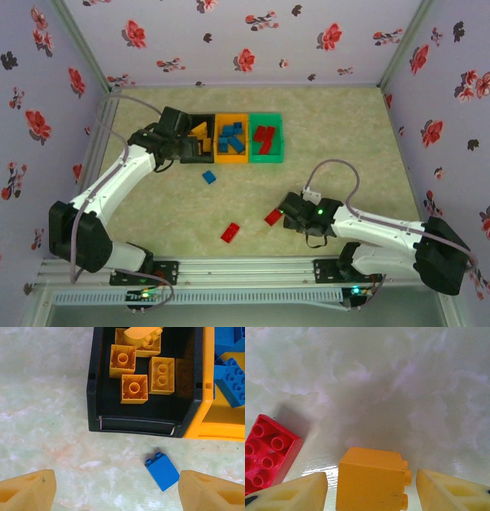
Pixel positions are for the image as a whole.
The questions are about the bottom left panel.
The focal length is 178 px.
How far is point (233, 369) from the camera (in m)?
0.25
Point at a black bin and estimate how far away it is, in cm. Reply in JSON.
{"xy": [92, 394], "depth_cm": 18.3}
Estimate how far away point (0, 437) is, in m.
0.25
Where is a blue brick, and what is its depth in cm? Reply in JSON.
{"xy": [162, 471], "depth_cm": 23.6}
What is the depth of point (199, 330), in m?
0.19
